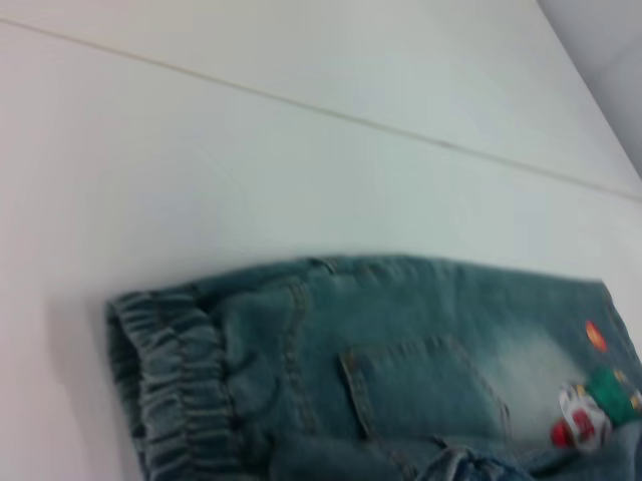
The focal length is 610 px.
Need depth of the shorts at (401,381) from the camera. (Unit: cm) 35.7 centimeters
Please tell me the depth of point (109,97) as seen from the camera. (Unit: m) 0.336 meters
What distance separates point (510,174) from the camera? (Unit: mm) 610 millimeters
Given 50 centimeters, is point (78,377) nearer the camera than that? Yes
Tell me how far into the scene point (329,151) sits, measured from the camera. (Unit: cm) 43.6 centimeters
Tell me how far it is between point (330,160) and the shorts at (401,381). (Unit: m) 0.162 meters
